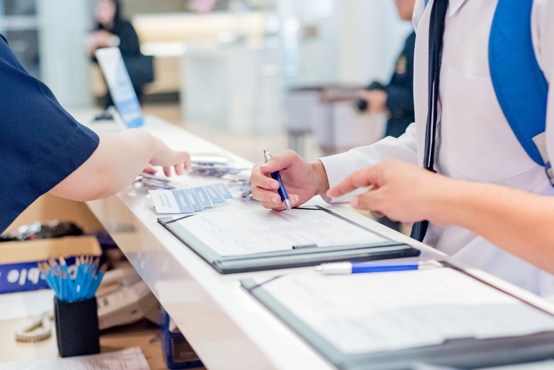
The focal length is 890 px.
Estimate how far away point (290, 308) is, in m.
0.910
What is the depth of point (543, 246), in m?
0.968
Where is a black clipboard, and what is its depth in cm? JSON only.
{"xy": [291, 254], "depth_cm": 104.6}
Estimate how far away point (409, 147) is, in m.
1.420
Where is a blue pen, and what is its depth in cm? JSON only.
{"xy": [373, 266], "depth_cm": 99.6}
